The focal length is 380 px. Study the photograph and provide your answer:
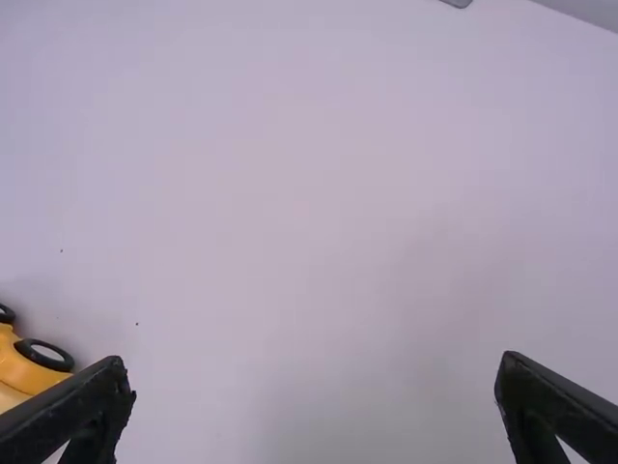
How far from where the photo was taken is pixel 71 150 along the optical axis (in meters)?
0.25

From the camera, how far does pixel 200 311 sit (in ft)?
0.65

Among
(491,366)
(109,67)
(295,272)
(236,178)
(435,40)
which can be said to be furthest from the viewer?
(109,67)

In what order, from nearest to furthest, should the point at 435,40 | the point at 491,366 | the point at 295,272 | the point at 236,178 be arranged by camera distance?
1. the point at 491,366
2. the point at 295,272
3. the point at 236,178
4. the point at 435,40

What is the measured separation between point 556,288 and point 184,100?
248mm

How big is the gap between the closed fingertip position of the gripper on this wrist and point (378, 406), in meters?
0.09

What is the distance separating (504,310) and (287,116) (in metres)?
0.17

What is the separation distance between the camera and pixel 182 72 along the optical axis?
268 mm

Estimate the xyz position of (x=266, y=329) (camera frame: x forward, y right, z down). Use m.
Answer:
(0.191, -0.022, 0.047)

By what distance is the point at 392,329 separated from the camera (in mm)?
184

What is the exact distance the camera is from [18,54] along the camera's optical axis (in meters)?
0.30

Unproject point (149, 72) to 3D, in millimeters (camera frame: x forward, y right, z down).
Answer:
(272, -117, -119)

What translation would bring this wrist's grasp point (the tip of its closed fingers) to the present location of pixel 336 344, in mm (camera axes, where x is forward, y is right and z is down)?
(89, 12, 18)

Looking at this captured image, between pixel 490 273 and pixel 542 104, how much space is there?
4.46 inches

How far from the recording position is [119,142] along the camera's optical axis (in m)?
0.25

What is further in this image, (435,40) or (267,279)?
(435,40)

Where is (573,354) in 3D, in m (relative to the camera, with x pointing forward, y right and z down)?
(0.170, 0.120, 0.054)

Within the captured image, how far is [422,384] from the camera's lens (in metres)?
0.17

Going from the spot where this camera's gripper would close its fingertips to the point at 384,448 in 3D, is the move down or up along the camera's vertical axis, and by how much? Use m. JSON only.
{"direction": "down", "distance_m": 0.058}

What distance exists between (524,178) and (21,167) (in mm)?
315

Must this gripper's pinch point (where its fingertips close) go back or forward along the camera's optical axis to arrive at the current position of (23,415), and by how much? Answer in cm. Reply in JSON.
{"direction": "back", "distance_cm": 3.0}

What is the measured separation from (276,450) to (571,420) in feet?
0.44

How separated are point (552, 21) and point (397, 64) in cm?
10.6

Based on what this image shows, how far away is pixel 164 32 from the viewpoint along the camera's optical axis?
0.940ft

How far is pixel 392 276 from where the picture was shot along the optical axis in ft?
0.64

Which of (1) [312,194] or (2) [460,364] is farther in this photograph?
(1) [312,194]
